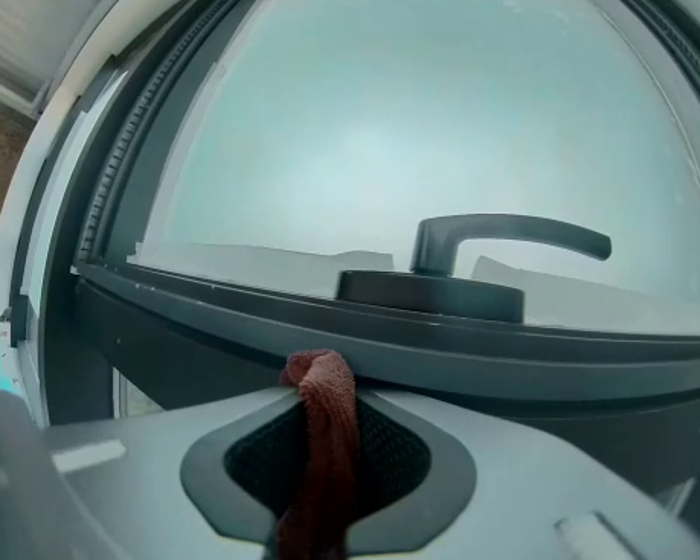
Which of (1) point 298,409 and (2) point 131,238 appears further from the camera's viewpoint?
(2) point 131,238

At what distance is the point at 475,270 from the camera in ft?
0.524

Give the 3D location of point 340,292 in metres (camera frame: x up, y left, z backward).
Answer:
(-0.008, 0.006, -0.143)

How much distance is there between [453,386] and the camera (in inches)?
3.29

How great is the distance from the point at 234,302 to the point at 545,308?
0.714 ft

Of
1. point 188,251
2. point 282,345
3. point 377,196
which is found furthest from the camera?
point 188,251

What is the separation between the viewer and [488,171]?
0.547ft

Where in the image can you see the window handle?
(507, 228)

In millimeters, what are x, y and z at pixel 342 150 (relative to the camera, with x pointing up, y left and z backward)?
(124, 6, -202)

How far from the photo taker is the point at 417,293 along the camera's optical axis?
5.11 inches

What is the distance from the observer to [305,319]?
4.74 inches

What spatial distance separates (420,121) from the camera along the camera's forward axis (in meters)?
0.187

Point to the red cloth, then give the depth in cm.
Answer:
[314,484], 8.4 cm

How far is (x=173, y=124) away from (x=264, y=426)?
44.1cm

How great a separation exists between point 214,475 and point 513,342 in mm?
124

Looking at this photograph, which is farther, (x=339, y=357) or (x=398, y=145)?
(x=398, y=145)

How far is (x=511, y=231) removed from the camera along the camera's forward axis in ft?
0.405

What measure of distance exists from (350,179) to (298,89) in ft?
0.541

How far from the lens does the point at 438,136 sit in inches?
7.12
